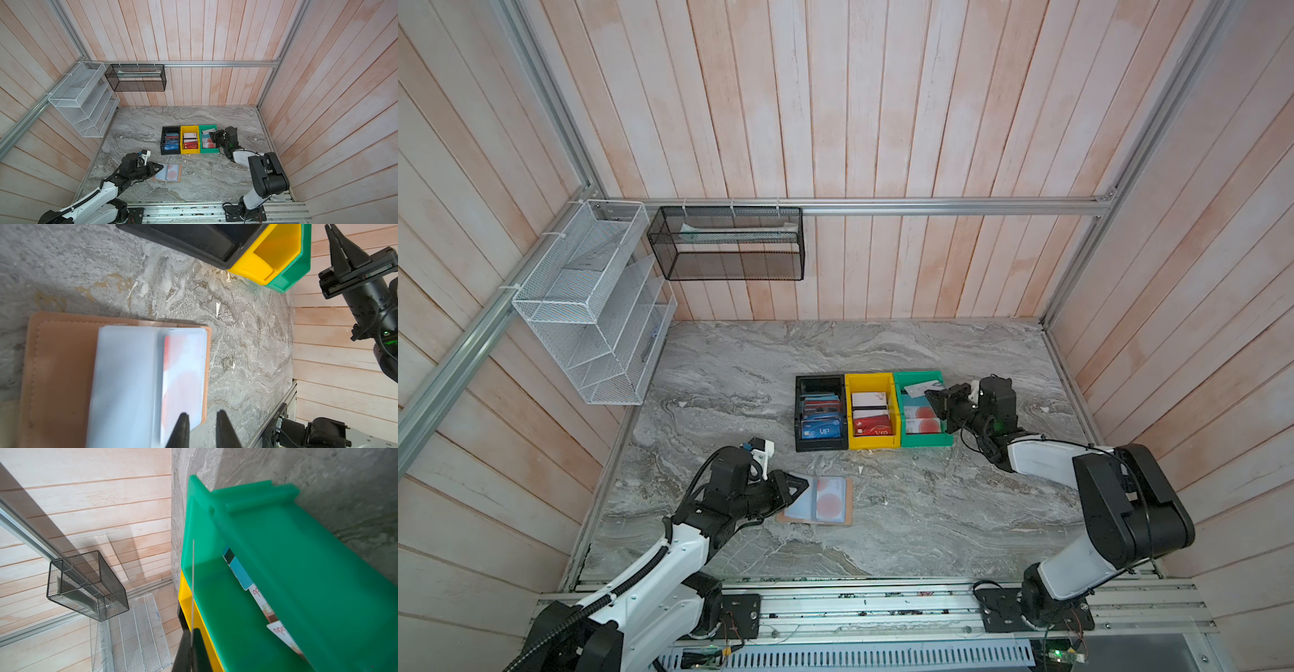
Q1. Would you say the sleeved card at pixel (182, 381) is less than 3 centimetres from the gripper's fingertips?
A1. No

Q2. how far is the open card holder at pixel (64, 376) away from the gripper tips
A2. Roughly 8.0 centimetres

